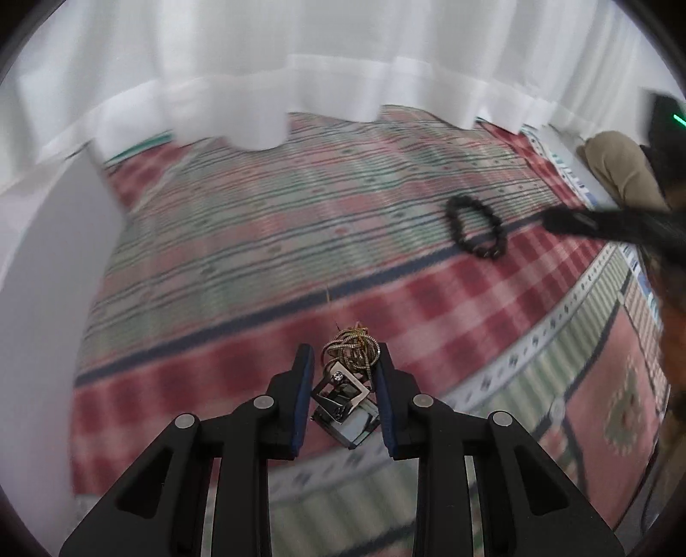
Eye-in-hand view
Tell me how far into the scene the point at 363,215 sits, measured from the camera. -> approximately 21.5 cm
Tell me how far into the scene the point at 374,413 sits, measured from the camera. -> approximately 10.1 cm
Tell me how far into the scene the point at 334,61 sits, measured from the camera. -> approximately 23.1 cm
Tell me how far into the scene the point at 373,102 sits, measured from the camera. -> approximately 27.7 cm
